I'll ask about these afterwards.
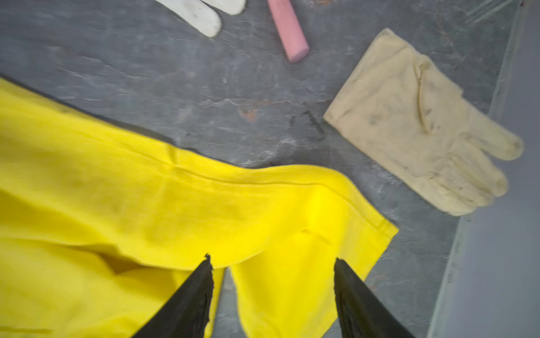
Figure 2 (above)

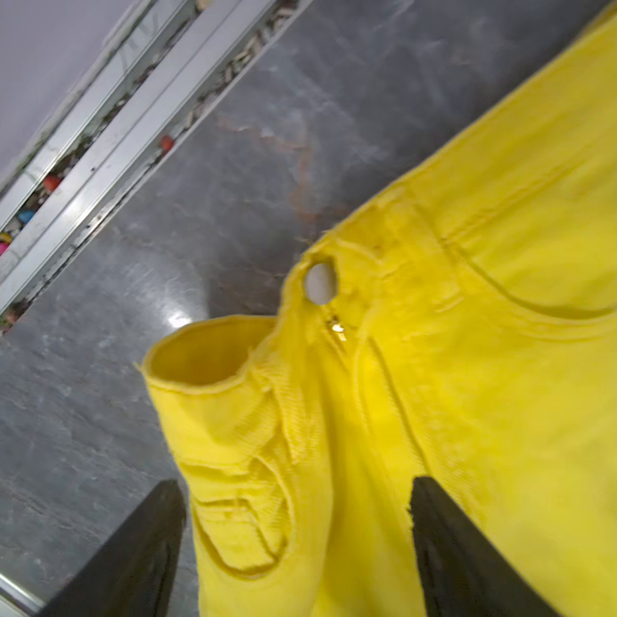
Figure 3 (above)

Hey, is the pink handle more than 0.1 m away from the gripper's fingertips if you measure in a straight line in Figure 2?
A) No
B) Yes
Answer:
B
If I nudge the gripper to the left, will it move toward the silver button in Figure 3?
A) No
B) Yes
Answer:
A
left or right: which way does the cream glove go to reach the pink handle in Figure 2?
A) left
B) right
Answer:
A
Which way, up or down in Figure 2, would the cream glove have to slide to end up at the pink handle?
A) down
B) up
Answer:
B
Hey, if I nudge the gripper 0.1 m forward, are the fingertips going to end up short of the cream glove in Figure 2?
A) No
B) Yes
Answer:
B
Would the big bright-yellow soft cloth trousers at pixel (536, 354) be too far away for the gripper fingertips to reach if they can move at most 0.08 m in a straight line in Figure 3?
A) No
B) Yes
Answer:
B
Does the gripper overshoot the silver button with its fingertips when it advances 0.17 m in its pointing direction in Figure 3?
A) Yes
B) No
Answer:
A
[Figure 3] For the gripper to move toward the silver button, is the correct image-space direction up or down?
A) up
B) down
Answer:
A
